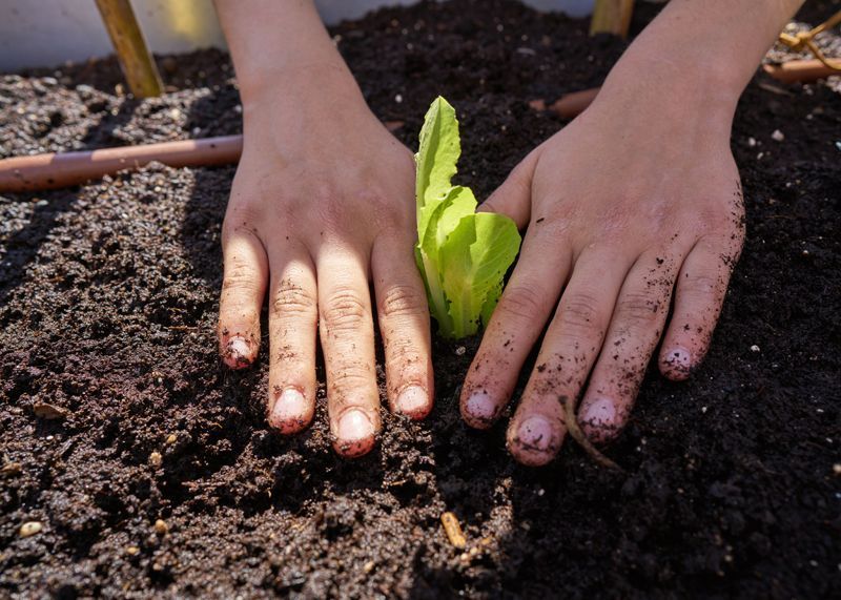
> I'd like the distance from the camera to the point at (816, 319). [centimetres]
Around 37.4 centimetres
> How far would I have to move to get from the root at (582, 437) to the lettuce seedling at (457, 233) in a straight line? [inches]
Around 3.8 inches
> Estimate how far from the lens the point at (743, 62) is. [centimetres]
Around 42.3 centimetres
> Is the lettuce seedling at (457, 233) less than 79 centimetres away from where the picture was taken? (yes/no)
Yes
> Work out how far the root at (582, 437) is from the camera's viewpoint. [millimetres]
Around 320 millimetres
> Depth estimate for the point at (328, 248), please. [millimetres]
Around 390 millimetres
